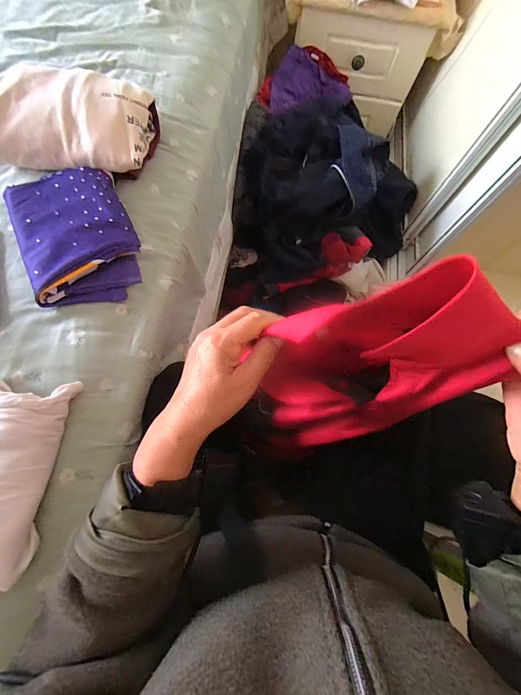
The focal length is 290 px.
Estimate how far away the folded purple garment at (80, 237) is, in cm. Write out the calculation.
Edge pixels: (59, 171), (100, 302)
Real size ≈ 19.8 cm
Size in pixels = sqrt((100 - 59)^2 + (302 - 171)^2) = 137 px
Depth = focal length * real size / size in pixels = 290 * 19.8 / 137 = 41.9 cm
